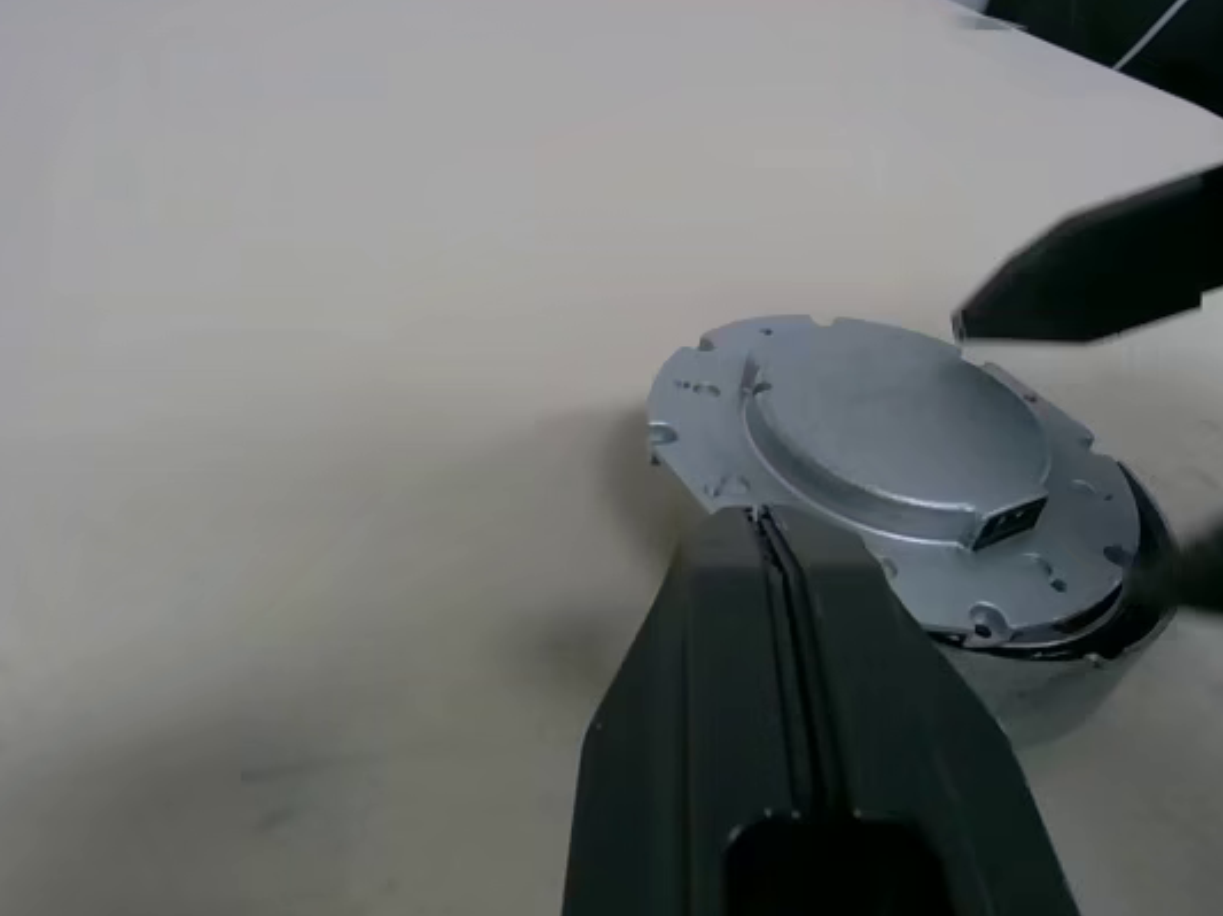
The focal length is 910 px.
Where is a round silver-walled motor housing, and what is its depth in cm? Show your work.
Pixel: (985, 501)
Opposite edges: (694, 349), (1120, 589)
Apparent size = √((1120 - 694)² + (589 - 349)²) = 489 px
True size ≈ 8.5 cm
Distance = focal length · true size / apparent size = 910 · 8.5 / 489 = 15.8 cm
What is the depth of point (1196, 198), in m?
0.170
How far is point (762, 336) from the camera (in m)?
0.182
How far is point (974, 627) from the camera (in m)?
0.136
